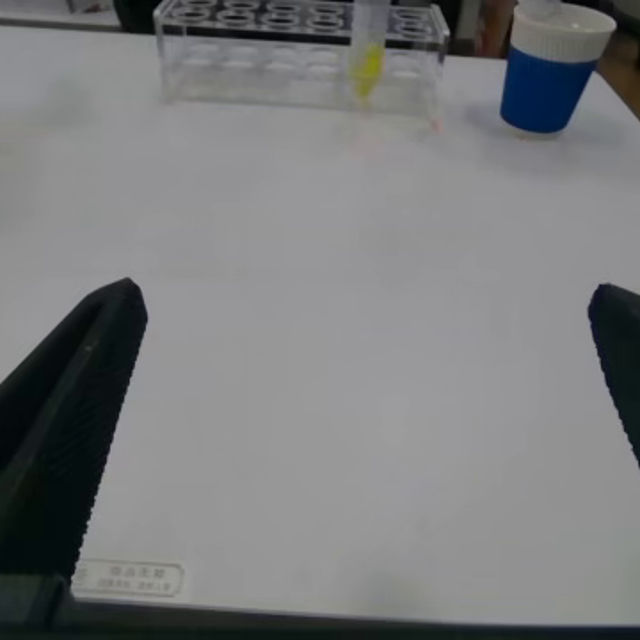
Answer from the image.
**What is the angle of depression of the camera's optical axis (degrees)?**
43

